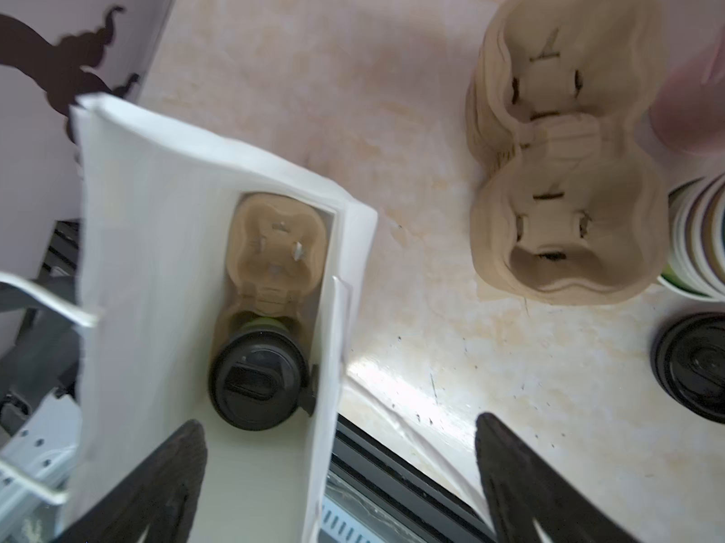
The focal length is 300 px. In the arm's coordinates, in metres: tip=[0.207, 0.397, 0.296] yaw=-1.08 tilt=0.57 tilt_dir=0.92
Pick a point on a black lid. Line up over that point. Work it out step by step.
Black lid: pixel (697, 370)
Going straight down, the gripper lands at: (403, 319)
Offset right in the image ≈ 0.269 m
Offset up in the image ≈ -0.033 m
Image right, in the arm's axes = (cos(yaw), sin(yaw)) = (cos(-1.08), sin(-1.08)) = (0.471, -0.882)
Image up, in the arm's axes = (-sin(yaw), cos(yaw)) = (0.882, 0.471)
Move = offset right * image right + offset up * image up = 0.269 * (0.471, -0.882) + (-0.033) * (0.882, 0.471) = (0.098, -0.253) m
New position = tip + move = (0.207, 0.397) + (0.098, -0.253) = (0.305, 0.144) m
Distance to move = sqrt(0.098^2 + (-0.253)^2) = 0.271 m
Lined up already (within 0.02 m)? 0.271 >= 0.02, so no
